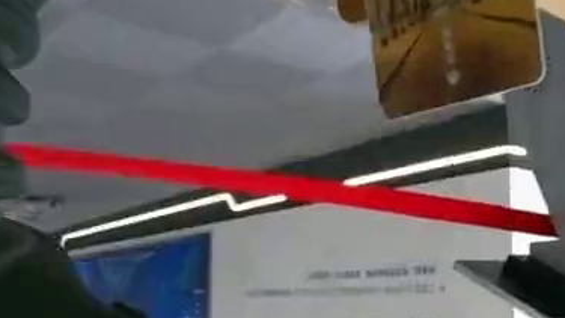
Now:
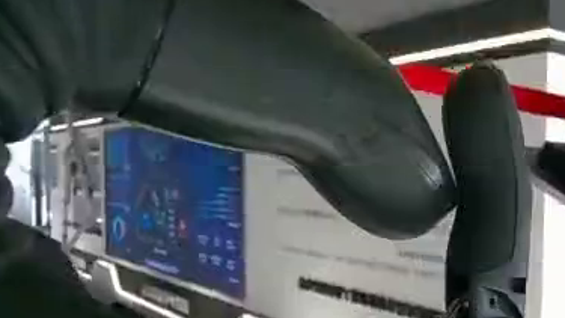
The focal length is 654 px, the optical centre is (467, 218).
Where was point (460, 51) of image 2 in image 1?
[424, 169]
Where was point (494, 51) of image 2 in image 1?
[457, 168]
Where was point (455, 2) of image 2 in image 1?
[418, 123]
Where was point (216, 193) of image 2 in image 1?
[180, 311]
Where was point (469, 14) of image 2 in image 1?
[432, 134]
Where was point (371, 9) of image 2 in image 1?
[337, 133]
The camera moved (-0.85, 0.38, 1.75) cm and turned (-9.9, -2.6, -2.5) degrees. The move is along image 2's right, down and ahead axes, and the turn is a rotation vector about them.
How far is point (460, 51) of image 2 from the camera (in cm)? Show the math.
Same point in image 1: (424, 169)
Lens distortion: small
With the camera's turn undone = (424, 169) rotated by (9.9, 2.6, 2.5) degrees = (458, 52)
Parallax in x = 458 - 460 = -2 px, too small to triangulate
Depth ≈ 348.9 cm
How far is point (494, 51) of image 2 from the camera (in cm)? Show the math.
Same point in image 1: (457, 168)
Lens distortion: small
With the camera's turn undone = (457, 168) rotated by (9.9, 2.6, 2.5) degrees = (492, 52)
Parallax in x = 492 - 494 = -2 px, too small to triangulate
Depth ≈ 337.3 cm
